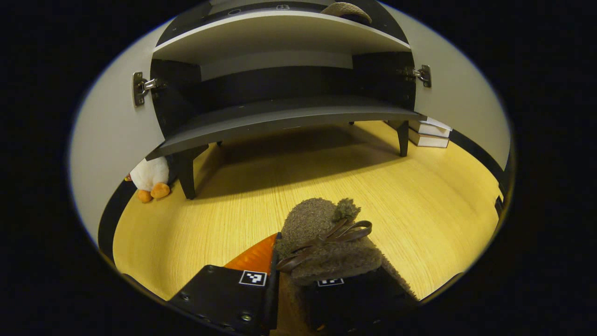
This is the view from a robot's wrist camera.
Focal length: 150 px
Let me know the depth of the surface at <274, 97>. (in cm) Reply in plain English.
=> In camera coordinates, the surface at <274, 97> has a depth of 37.6 centimetres.
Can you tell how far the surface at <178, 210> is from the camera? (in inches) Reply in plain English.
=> The distance between the lens and the surface at <178, 210> is 7.4 inches.
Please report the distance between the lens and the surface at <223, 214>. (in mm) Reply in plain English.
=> The depth of the surface at <223, 214> is 187 millimetres.
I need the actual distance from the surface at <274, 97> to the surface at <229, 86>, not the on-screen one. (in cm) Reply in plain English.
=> In the real scene, the surface at <274, 97> and the surface at <229, 86> are separated by 14.0 centimetres, point to point.
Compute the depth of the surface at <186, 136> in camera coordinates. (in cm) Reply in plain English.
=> The surface at <186, 136> appears at a camera distance of 16.0 centimetres.
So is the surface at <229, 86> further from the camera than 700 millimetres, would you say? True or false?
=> false
